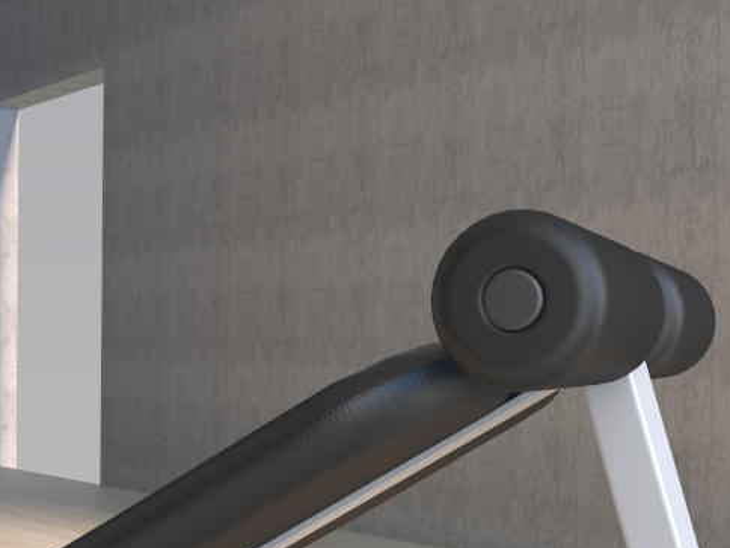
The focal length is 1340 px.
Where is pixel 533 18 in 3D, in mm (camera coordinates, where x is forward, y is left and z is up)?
(4342, -537, 809)

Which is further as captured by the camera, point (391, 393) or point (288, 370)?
point (288, 370)

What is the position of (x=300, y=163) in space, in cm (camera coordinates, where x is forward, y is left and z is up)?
(531, 25, 43)

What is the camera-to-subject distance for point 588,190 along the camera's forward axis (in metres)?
4.12

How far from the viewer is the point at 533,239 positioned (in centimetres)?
59

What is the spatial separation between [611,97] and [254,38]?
2.01 meters

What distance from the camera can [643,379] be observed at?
787mm

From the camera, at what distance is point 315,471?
0.68 meters

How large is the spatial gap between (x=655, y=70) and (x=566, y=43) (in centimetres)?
38

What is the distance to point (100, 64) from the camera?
263 inches

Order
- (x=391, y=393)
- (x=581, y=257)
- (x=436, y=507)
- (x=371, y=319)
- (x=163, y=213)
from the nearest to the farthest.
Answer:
1. (x=581, y=257)
2. (x=391, y=393)
3. (x=436, y=507)
4. (x=371, y=319)
5. (x=163, y=213)

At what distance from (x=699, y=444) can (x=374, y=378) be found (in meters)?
3.23

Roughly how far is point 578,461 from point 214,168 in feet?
7.85

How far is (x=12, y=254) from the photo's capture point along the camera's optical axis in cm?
784

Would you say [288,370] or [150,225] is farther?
[150,225]

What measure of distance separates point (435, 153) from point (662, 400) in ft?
4.27

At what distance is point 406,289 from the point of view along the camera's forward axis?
4.77 metres

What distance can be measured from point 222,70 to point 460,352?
5.31 meters

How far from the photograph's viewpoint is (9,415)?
7779mm

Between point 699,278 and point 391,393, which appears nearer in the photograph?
point 391,393

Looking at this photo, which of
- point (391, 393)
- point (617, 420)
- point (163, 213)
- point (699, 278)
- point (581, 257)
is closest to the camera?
point (581, 257)

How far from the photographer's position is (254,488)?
68 centimetres

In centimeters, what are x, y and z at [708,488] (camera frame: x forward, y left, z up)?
(371, -96, -60)
